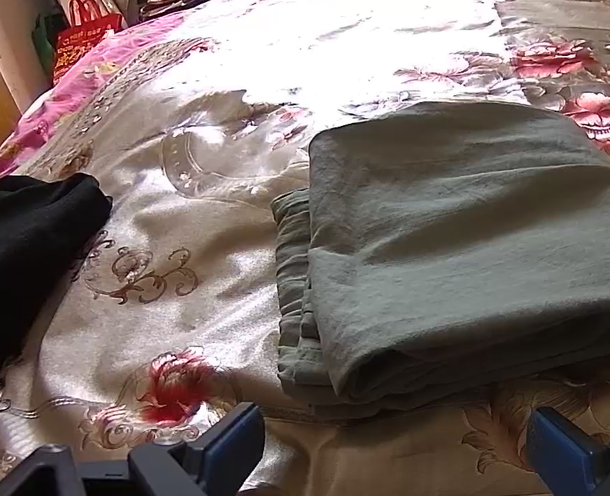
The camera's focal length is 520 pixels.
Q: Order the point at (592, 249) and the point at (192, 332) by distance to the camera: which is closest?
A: point at (592, 249)
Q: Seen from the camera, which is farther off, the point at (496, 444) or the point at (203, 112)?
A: point at (203, 112)
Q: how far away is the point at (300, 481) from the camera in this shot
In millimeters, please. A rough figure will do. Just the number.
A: 217
